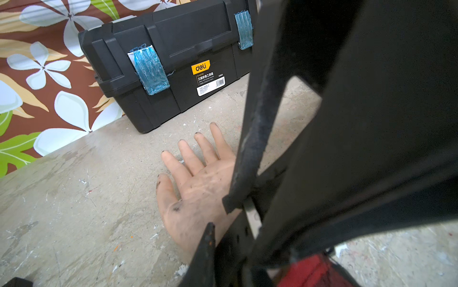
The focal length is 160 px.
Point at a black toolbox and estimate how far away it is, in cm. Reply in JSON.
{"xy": [191, 32], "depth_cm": 33.1}
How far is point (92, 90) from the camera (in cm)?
44.4
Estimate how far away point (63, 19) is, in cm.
37.0
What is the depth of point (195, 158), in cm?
20.3
